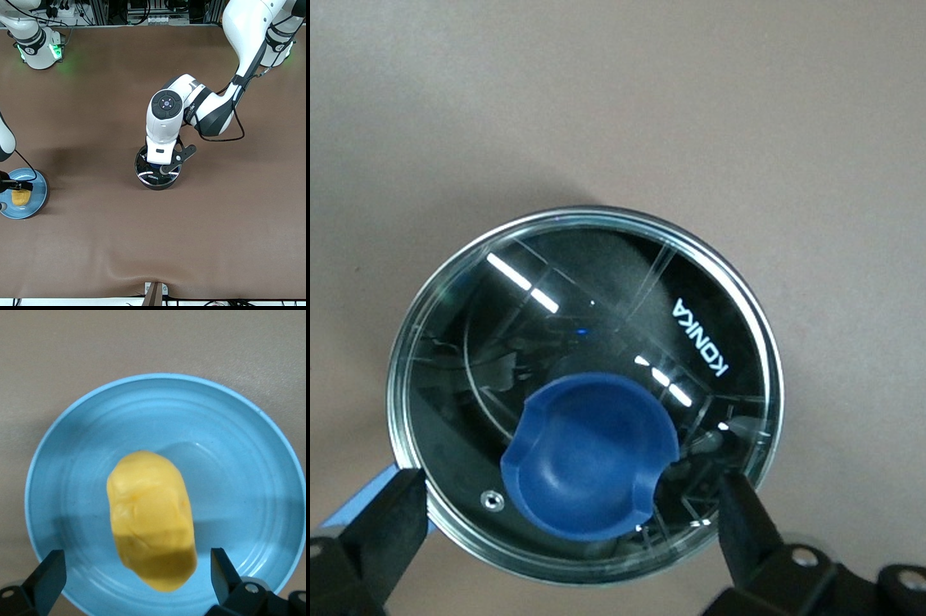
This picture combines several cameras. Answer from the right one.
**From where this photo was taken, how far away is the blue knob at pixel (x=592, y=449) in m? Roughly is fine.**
0.17 m

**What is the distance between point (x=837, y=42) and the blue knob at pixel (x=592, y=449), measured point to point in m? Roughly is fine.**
0.26 m

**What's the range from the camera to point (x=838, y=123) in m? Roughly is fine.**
0.28 m

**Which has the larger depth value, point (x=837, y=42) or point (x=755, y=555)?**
point (x=837, y=42)

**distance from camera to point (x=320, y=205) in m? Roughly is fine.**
0.27 m

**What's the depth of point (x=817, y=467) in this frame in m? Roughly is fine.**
0.32 m

